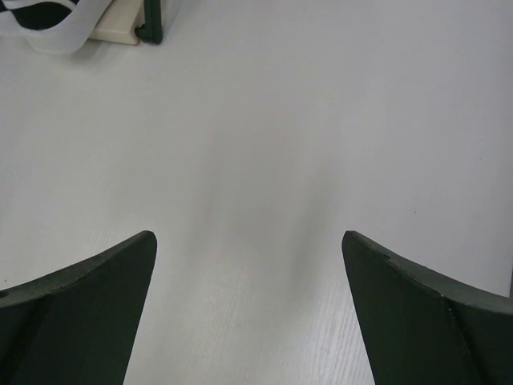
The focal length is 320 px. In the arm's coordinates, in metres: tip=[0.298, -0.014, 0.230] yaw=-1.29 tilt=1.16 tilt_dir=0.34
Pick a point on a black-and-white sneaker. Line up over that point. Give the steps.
Black-and-white sneaker: pixel (56, 27)
Where the gripper would land: (275, 267)
Gap right in the image ≈ -0.269 m
Gap up in the image ≈ 0.293 m
Image right, in the arm's axes = (cos(yaw), sin(yaw)) = (cos(-1.29), sin(-1.29)) = (0.277, -0.961)
Image up, in the arm's axes = (-sin(yaw), cos(yaw)) = (0.961, 0.277)
Move = gap right · image right + gap up · image up = -0.269 · (0.277, -0.961) + 0.293 · (0.961, 0.277) = (0.207, 0.340) m
Goal = tip + move = (0.298, -0.014) + (0.207, 0.340) = (0.505, 0.326) m
Distance to move = √(0.207² + 0.340²) = 0.398 m
Already lined up (within 0.02 m)? 0.398 ≥ 0.02, so no
